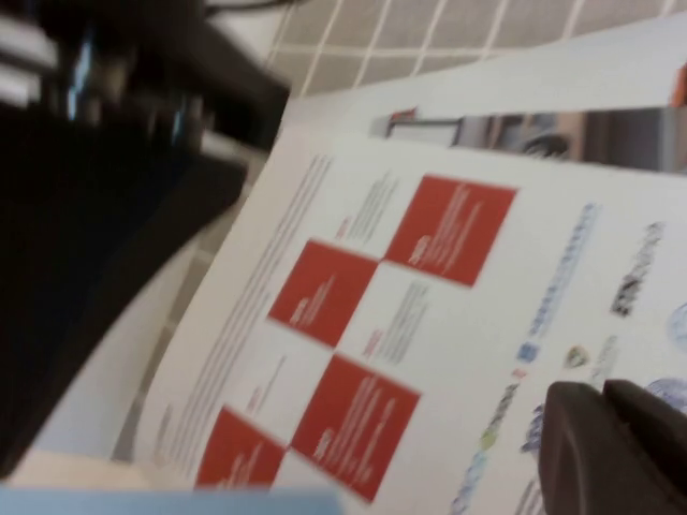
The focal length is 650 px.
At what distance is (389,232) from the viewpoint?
351 millimetres

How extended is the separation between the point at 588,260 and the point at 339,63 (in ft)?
0.80

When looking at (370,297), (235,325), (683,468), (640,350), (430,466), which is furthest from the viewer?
(235,325)

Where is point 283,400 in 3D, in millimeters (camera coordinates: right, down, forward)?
(-30, 72, 346)

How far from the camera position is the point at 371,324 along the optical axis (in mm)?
328

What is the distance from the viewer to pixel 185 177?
0.442 feet

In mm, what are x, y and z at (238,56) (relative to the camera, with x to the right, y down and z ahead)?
(-20, -43, 132)

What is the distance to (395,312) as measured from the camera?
1.057 feet

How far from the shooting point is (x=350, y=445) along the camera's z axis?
0.31 meters

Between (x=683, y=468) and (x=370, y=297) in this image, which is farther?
(x=370, y=297)

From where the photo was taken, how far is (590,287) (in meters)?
0.26

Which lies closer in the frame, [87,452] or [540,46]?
[540,46]

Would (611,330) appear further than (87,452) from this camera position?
No

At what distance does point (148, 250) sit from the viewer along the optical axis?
13.9 centimetres

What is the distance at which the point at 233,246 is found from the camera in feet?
1.43

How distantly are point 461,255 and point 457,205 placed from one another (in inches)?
1.19

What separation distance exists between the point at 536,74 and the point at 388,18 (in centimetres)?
14.5

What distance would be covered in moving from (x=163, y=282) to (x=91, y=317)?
31.6 cm

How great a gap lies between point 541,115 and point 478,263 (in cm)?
8.4

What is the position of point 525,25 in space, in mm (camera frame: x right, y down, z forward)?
(103, -134, 363)

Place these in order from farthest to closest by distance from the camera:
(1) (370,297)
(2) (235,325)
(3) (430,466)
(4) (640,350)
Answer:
1. (2) (235,325)
2. (1) (370,297)
3. (3) (430,466)
4. (4) (640,350)

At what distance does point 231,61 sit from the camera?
0.13 m

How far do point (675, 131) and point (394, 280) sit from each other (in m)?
0.14
